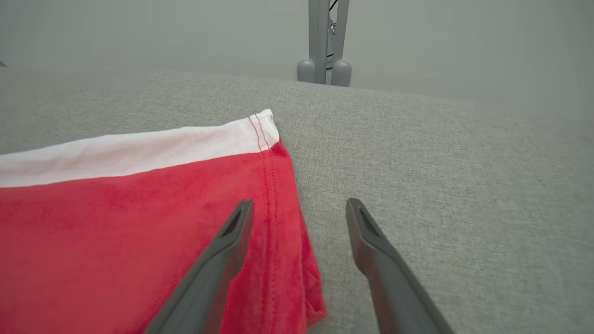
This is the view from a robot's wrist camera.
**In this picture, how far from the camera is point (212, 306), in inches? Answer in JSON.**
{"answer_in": 2.5}

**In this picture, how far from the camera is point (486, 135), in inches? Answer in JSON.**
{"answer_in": 6.6}

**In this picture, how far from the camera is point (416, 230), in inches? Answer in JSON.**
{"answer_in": 4.8}

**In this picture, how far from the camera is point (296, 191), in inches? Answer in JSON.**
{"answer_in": 5.2}

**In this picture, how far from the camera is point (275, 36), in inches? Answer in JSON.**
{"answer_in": 17.3}

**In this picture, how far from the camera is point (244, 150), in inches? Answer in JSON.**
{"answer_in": 6.0}

